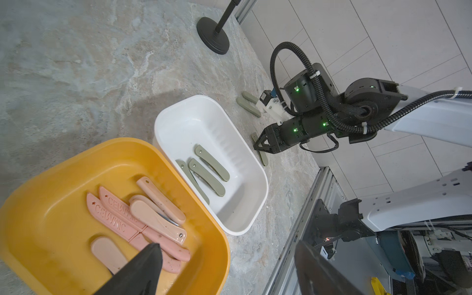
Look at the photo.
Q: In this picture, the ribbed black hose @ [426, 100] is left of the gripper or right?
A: Right
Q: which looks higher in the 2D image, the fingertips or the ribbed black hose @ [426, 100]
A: The ribbed black hose @ [426, 100]
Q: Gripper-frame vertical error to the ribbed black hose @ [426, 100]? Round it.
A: Up: 4 cm
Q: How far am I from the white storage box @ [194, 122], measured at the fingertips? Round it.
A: 31 cm
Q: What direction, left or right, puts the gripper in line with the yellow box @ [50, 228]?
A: Left
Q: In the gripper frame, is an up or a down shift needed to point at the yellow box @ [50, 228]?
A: Down
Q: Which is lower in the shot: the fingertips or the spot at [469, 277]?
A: The spot at [469, 277]
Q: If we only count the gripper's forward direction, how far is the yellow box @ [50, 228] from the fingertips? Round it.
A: 7 cm
